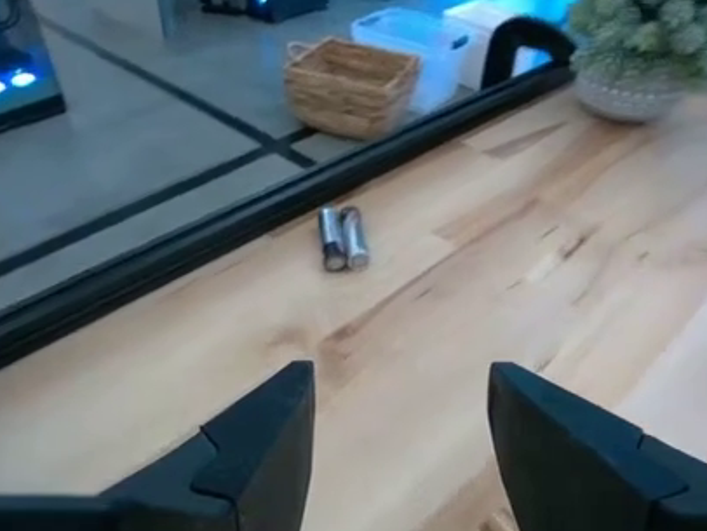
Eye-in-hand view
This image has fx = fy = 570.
> For the next grasp on the black rail located at 225,220, shift left or shift right?
left
> What's the camera's distance to the black rail located at 225,220 in cm?
about 35.5 centimetres
